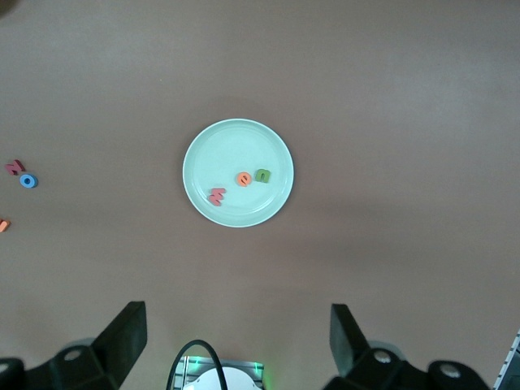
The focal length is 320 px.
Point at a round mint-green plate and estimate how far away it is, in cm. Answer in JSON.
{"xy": [233, 146], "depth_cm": 56.9}
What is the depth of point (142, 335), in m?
0.145
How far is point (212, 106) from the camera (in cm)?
55.4
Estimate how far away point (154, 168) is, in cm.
57.9
